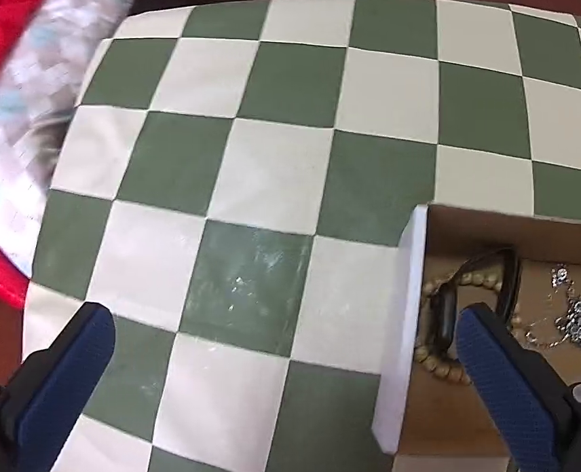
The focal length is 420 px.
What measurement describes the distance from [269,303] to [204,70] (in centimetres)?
19.6

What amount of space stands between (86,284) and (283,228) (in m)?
0.148

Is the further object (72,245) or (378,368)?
(72,245)

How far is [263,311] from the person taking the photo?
260 millimetres

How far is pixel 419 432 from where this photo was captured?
0.227 meters

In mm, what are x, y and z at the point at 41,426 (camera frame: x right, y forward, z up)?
(-50, 67, -40)

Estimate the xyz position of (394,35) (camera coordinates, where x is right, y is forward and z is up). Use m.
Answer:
(0.088, 0.311, 0.165)

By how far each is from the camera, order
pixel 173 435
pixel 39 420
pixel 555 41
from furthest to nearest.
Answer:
pixel 555 41 → pixel 173 435 → pixel 39 420

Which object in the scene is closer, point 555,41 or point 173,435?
point 173,435

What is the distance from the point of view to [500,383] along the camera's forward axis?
0.085m

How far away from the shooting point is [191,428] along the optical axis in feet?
0.792

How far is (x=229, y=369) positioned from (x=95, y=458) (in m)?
0.122

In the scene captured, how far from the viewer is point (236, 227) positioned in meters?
0.278

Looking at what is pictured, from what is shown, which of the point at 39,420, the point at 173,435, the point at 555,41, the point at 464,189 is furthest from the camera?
the point at 555,41

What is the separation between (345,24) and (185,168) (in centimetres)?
18.2

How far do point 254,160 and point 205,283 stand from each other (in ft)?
0.304

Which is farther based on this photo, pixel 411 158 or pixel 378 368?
pixel 411 158

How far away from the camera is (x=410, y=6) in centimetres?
32.0

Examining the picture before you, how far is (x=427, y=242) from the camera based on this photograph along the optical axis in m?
0.238

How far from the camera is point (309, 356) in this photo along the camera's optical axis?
9.80 inches

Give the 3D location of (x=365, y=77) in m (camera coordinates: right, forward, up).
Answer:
(0.059, 0.302, 0.122)

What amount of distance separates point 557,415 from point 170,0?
46.17 inches

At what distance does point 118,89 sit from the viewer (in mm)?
324
